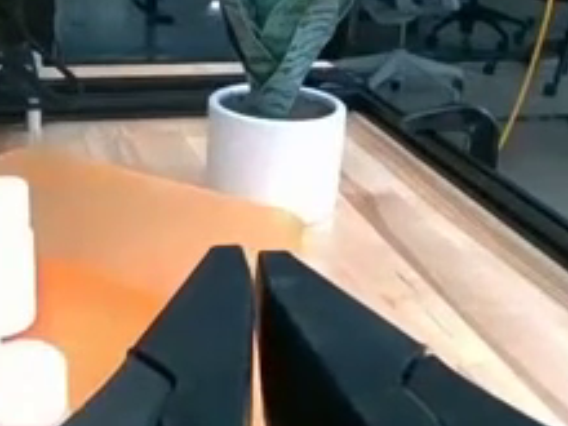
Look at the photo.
From this vantage point, how far off is the surface at (450, 205) (m)? 0.619 metres.
So how far away from us is the surface at (414, 349) in this picture (m)? 0.079 metres.
Distance from camera: which is greater, the surface at (370, 414) or the surface at (404, 9)? The surface at (404, 9).
How far does the surface at (370, 414) sit from the surface at (450, 205) (m)? 0.563 metres.
